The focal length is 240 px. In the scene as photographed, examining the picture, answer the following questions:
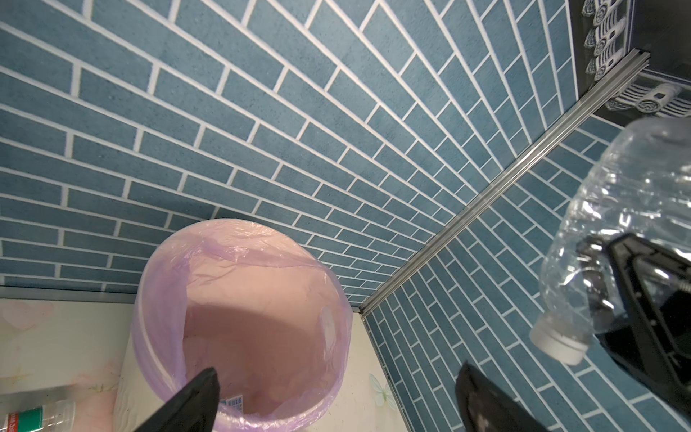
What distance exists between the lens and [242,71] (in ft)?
1.039

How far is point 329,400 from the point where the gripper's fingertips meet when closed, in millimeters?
211

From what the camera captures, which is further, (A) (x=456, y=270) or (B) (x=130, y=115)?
(A) (x=456, y=270)

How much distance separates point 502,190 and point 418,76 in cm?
46.3

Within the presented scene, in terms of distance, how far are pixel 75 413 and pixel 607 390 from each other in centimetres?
91.5

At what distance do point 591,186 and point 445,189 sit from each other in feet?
1.604

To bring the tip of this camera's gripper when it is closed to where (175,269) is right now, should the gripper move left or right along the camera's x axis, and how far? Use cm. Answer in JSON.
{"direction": "left", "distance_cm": 18.2}

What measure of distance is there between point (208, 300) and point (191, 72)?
0.345 metres

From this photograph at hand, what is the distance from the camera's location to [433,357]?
74.8 centimetres

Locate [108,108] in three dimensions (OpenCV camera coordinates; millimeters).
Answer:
(-278, -147, 297)

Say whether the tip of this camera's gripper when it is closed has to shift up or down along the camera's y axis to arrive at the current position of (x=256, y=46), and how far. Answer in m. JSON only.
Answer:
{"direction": "up", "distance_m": 0.273}

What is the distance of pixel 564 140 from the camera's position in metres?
0.614

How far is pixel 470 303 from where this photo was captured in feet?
2.293

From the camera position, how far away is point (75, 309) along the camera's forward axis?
16.80 inches

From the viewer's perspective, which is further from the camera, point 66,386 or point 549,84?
point 549,84

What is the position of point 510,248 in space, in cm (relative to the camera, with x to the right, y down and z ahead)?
(47.1, 3.2, 65.2)

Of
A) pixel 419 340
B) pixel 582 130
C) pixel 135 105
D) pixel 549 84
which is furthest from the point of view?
pixel 419 340

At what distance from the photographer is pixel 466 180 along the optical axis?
0.653m

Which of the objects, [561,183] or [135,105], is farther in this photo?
[561,183]

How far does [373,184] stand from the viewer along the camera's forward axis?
21.23 inches

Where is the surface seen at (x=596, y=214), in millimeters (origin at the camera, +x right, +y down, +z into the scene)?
(184, -14, 171)

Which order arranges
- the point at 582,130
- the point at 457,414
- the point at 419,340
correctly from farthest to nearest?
1. the point at 419,340
2. the point at 457,414
3. the point at 582,130

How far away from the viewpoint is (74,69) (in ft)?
0.871

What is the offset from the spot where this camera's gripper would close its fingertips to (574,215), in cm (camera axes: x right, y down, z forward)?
(17.9, -6.6, 8.7)

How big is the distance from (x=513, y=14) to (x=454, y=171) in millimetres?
286

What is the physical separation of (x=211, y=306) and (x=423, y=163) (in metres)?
0.527

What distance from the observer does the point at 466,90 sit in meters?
0.455
